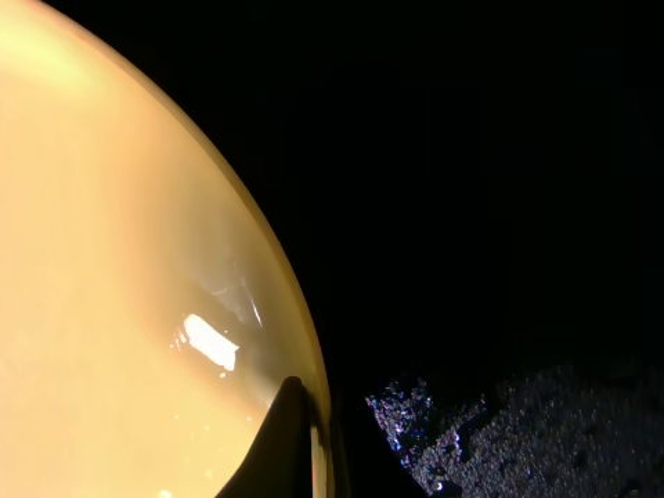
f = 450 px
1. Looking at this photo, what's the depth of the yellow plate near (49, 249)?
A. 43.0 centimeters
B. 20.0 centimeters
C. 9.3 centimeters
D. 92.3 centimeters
C. 9.3 centimeters
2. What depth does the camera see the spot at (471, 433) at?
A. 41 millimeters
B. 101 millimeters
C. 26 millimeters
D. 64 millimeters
B. 101 millimeters
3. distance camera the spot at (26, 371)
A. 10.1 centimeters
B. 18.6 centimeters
A. 10.1 centimeters
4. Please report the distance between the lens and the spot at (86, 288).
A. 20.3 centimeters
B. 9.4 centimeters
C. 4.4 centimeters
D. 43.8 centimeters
B. 9.4 centimeters
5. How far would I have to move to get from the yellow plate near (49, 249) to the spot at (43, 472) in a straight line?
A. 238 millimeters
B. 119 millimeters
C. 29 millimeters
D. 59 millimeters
D. 59 millimeters
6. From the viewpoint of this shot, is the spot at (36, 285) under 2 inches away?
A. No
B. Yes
A. No
